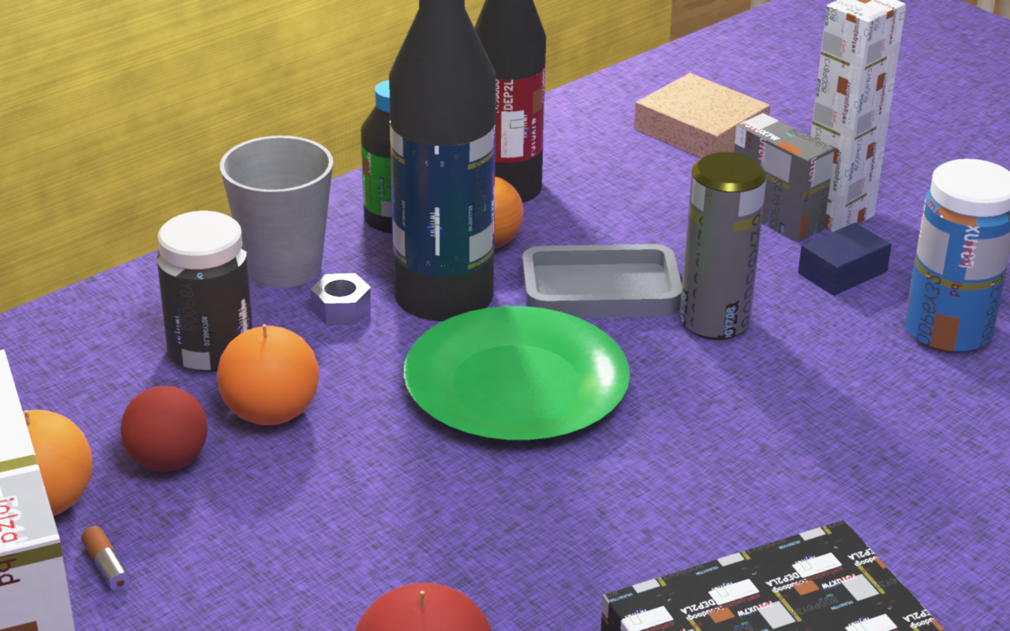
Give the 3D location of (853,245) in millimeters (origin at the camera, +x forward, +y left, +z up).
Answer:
(1406, -270, 54)

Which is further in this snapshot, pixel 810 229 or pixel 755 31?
pixel 755 31

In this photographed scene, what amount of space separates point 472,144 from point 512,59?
16.7 cm

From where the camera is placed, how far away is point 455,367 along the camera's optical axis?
1305 mm

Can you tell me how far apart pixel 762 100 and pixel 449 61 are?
49.2 cm

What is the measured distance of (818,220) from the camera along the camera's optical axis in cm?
146.4

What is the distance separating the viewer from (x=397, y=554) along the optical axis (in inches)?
45.19

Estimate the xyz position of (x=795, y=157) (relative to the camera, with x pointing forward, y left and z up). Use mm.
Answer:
(1424, -228, 124)

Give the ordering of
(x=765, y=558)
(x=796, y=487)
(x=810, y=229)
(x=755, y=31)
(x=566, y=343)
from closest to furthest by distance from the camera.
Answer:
(x=765, y=558) < (x=796, y=487) < (x=566, y=343) < (x=810, y=229) < (x=755, y=31)

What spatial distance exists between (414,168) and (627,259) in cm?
21.5

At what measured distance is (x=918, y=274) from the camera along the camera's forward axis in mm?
1319

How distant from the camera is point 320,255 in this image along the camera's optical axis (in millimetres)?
1404

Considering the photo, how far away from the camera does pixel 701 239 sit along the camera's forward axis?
129.9 cm

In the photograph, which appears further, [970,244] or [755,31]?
[755,31]

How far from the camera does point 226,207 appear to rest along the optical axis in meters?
1.851

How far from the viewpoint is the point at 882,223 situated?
58.47 inches

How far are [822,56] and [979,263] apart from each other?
0.732ft
